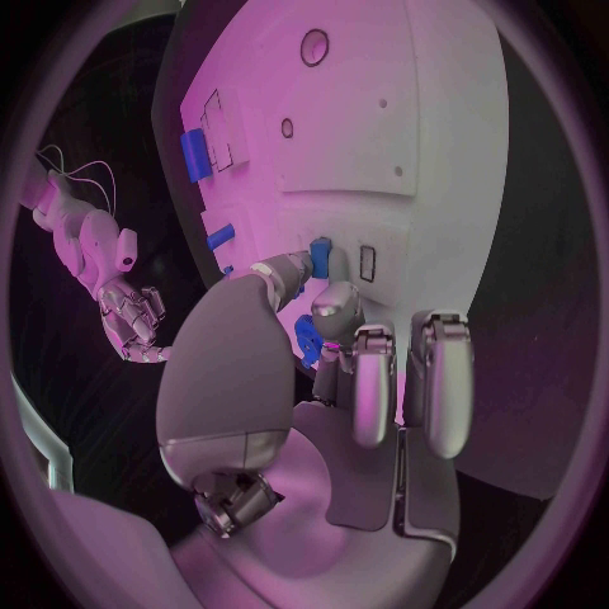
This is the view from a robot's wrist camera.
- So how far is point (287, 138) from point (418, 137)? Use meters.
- 0.091 meters.
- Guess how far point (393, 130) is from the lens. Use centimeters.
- 6.8 centimeters.
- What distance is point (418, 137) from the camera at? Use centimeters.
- 6.3 centimeters.
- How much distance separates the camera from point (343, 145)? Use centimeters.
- 8.9 centimeters.
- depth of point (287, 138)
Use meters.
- 0.109 meters.
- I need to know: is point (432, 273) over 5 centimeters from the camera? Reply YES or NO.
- YES.
